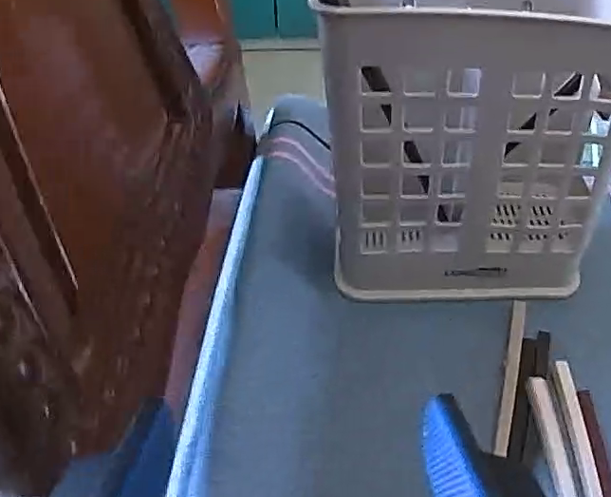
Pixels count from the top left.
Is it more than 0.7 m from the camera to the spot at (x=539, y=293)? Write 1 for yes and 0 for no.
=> 0
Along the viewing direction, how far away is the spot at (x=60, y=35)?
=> 0.148 m
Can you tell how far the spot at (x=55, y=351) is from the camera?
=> 0.133 m
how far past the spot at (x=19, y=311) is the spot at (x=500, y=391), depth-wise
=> 0.133 m
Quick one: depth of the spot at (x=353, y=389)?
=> 0.258 m
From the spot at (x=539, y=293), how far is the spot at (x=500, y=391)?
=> 0.067 m
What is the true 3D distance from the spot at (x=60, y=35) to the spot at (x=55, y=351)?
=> 0.088 m
